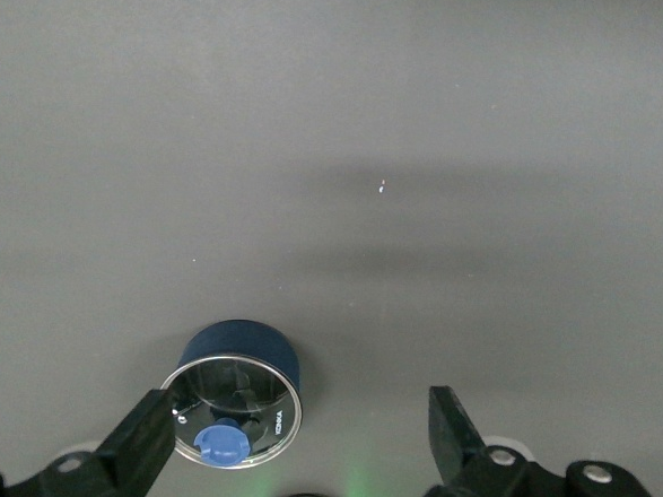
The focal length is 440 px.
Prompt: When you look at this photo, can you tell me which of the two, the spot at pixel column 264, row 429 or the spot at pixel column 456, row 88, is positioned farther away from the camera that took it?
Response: spot at pixel column 264, row 429

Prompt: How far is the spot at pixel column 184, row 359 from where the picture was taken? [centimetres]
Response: 52.6

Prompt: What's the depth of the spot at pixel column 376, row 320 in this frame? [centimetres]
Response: 57.7

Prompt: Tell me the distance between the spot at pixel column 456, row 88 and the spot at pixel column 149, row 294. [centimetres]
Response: 43.8

